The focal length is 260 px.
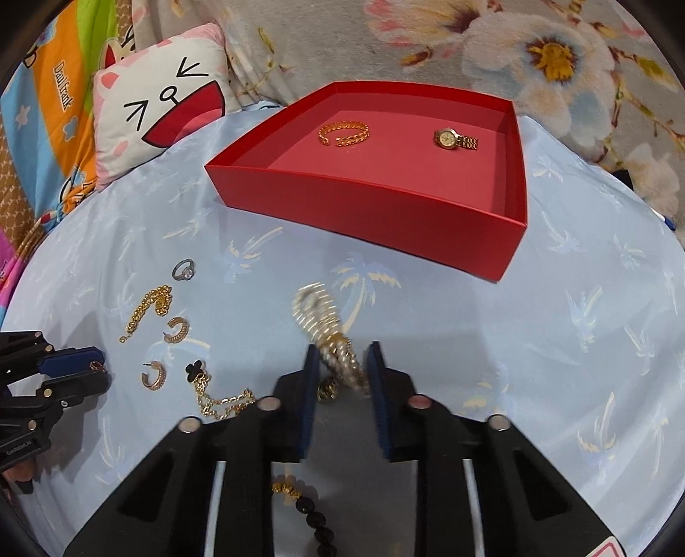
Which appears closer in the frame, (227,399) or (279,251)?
(227,399)

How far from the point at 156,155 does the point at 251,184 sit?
0.435 metres

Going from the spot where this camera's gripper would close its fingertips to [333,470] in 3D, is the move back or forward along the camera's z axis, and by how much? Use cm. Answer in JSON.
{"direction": "back", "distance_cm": 3.4}

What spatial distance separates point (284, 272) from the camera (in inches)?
6.60

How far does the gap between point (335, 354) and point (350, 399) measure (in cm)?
2.2

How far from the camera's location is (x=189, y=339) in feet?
0.457

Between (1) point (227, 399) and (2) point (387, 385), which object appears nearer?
(2) point (387, 385)

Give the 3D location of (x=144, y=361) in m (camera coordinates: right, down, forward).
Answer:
(-0.128, 0.047, 0.130)

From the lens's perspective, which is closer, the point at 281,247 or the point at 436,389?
the point at 436,389

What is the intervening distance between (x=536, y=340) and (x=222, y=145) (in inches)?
17.04

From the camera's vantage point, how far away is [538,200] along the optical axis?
18.4cm

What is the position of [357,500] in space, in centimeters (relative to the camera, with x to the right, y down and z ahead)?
(0.6, 9.0, 8.5)

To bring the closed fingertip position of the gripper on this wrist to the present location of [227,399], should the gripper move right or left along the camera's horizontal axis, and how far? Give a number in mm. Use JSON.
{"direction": "left", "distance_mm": 60}

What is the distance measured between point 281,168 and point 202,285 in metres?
0.153

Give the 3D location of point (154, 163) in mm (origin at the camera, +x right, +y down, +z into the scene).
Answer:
(-368, -242, 374)

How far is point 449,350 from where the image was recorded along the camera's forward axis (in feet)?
0.412

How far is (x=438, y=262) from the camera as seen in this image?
159mm

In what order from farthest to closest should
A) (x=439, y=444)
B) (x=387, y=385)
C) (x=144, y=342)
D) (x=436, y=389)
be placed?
(x=144, y=342) > (x=436, y=389) > (x=387, y=385) > (x=439, y=444)

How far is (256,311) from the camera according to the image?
15.0 cm

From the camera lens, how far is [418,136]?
0.254m

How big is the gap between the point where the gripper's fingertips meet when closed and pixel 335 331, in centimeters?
1.6

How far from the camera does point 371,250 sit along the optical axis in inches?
6.75

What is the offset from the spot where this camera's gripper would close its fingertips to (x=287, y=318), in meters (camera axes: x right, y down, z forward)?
(-0.033, -0.019, 0.017)

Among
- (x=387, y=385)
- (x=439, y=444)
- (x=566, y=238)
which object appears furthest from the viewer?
(x=566, y=238)

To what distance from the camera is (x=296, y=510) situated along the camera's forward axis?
0.270ft

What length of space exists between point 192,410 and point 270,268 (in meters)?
0.102

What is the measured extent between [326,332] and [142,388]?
0.121 m
